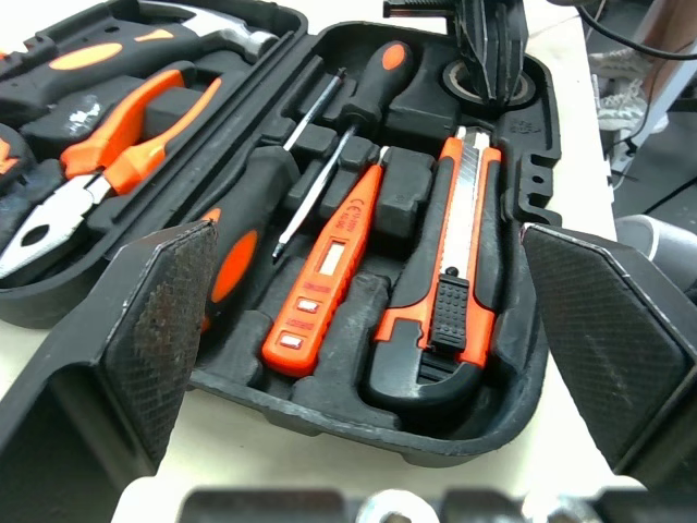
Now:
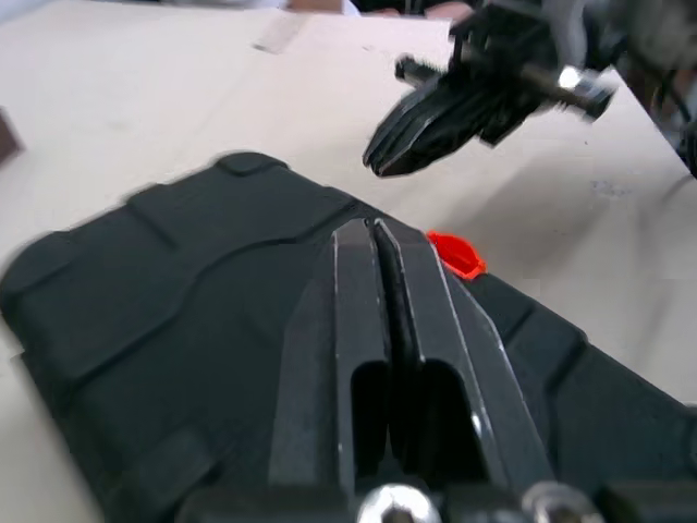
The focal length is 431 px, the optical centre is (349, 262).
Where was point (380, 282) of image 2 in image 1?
on the gripper
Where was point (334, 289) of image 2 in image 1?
on the gripper
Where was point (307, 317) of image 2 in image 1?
on the gripper
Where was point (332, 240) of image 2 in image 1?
on the gripper
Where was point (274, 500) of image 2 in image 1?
on the gripper
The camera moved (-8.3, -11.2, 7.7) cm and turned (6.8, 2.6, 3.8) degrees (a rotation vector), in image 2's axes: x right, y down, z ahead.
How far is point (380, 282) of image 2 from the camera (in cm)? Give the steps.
Same point in image 1: it moves with the camera, so can't triangulate
Estimated depth: about 6.9 cm
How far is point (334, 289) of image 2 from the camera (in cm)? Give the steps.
Same point in image 1: it moves with the camera, so can't triangulate
Estimated depth: about 6.7 cm
